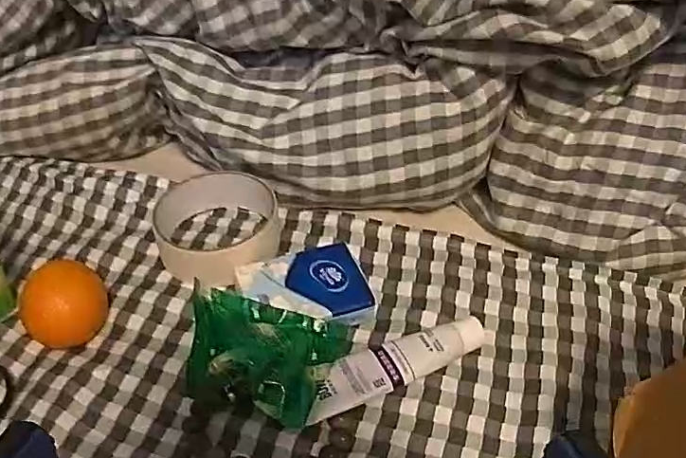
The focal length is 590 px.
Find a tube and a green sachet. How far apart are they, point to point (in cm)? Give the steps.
Tube: pixel (368, 375), depth ≈ 30.6 cm
Green sachet: pixel (257, 353), depth ≈ 29.0 cm
Gap in the image plane ≈ 5.9 cm
Depth gap = 30.6 - 29.0 = 1.6 cm
Distance = sqrt(gap in the image plane^2 + depth gap^2) = sqrt(5.9^2 + 1.6^2) = 6.1 cm
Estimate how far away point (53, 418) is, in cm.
28.9
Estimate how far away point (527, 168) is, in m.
0.372
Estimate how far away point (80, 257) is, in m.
0.382
